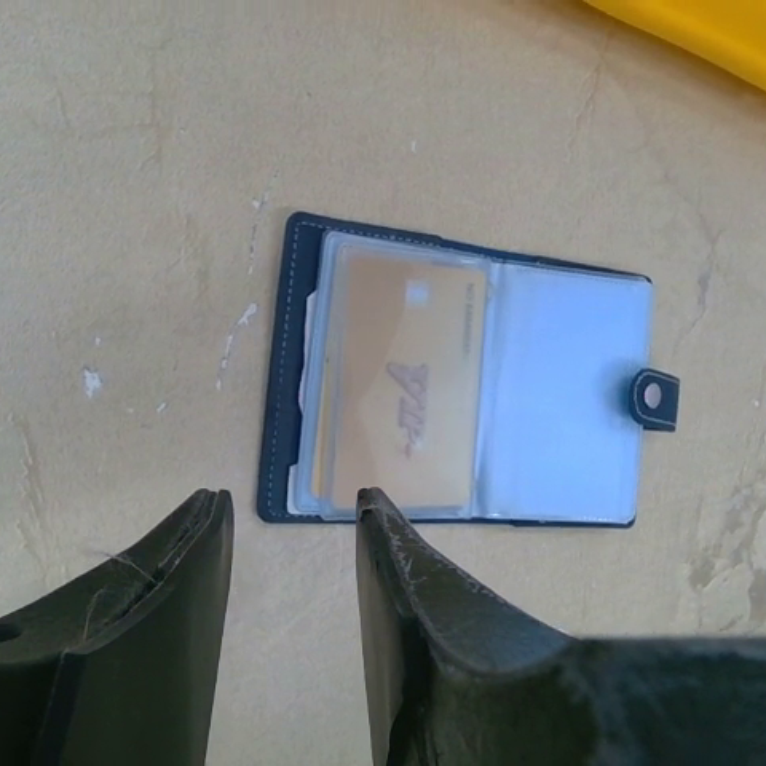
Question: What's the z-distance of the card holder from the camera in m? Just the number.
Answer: 0.248

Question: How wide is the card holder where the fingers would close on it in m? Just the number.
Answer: 0.100

